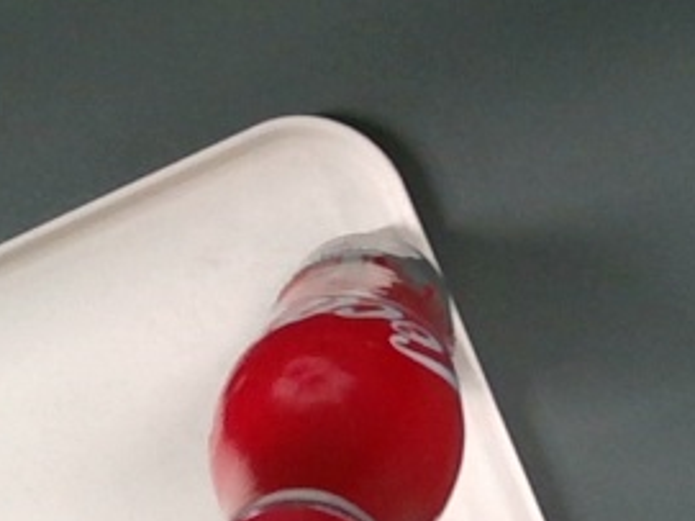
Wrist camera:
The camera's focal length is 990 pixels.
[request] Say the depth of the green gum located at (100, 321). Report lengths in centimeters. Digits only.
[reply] green gum not found
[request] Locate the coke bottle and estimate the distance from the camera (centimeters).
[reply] (337, 404), 17.2 centimetres
